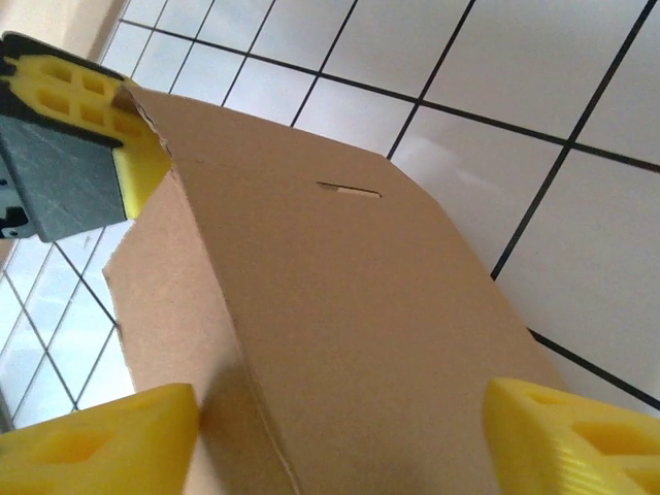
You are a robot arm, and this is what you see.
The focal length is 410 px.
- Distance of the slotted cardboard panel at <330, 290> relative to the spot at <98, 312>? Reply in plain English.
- The actual distance between the spot at <98, 312> and the slotted cardboard panel at <330, 290> is close to 408 millimetres.
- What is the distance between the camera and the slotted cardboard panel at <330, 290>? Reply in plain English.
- The slotted cardboard panel at <330, 290> lies at roughly 120 millimetres from the camera.
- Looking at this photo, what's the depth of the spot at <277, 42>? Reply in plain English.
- In camera coordinates, the spot at <277, 42> has a depth of 368 millimetres.
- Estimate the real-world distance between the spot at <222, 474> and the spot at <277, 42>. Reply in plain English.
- A string stretched from the spot at <222, 474> to the spot at <277, 42> would measure 368 millimetres.
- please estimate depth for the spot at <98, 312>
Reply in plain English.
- The range from the camera to the spot at <98, 312> is 437 millimetres.
